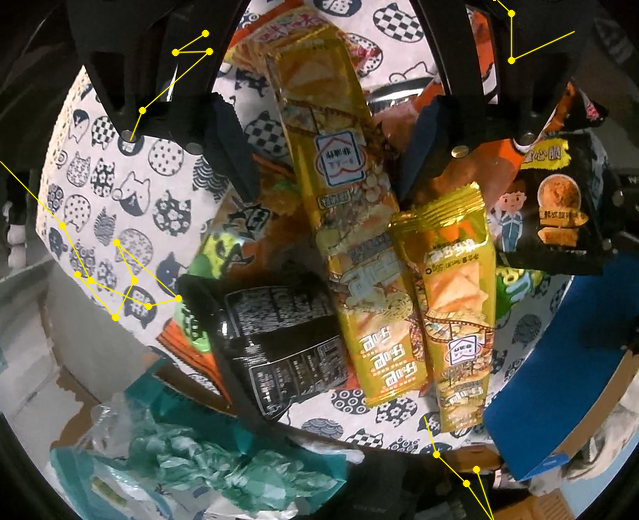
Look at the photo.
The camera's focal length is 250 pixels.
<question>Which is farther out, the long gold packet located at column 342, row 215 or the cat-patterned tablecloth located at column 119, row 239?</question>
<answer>the cat-patterned tablecloth</answer>
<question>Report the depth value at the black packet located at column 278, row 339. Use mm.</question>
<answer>110 mm</answer>
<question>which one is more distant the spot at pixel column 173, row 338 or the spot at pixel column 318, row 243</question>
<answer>the spot at pixel column 173, row 338</answer>
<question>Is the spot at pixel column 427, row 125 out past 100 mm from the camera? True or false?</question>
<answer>false</answer>
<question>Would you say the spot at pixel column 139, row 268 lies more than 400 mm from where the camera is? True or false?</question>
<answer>false</answer>
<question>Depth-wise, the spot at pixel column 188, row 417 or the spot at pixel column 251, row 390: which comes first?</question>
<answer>the spot at pixel column 251, row 390</answer>
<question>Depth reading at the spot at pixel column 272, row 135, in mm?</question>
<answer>160 mm</answer>
